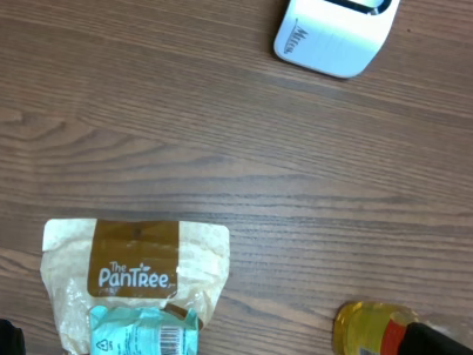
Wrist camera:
L/R offset from the gripper to the pouch near (134, 313) (centimeters; count right as positive) = -5.0
the scanner near (337, 29) in-plane gripper correction (centimeters; count right and up as positive) = 11.5, 6.6
forward distance from fingertips along the gripper's axis to the scanner near (337, 29) (centimeters) = 28.6
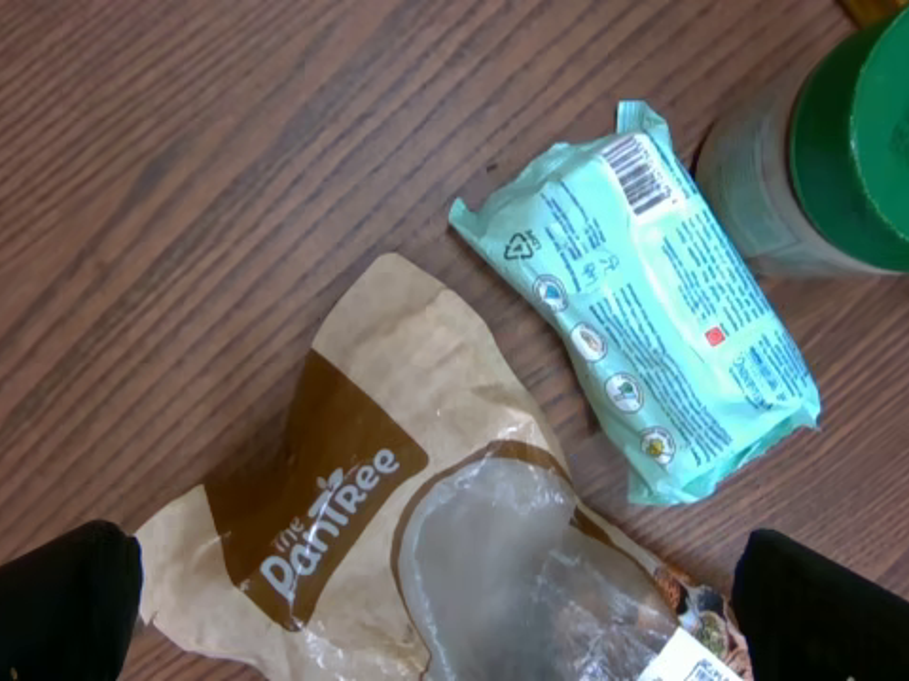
L/R offset from the gripper to the brown bag near (351, 471) (centimeters; count right as positive) = -2.3
forward distance from fingertips along the gripper's axis to the brown bag near (351, 471) (centimeters) = 8.0
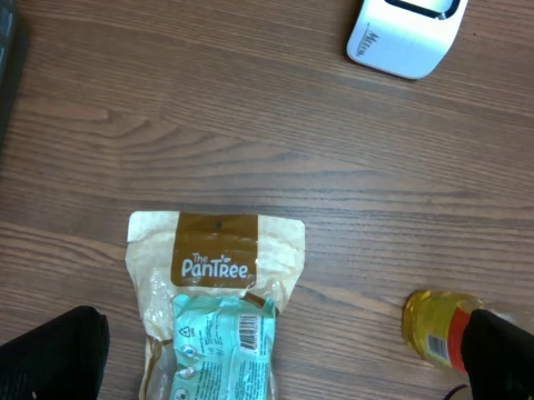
L/R offset from the gripper to the barcode near (246, 329) (centimeters; count right as positive) = -2.3
forward distance from fingertips along the gripper's axis to the barcode near (246, 329) (centimeters) = 12.9
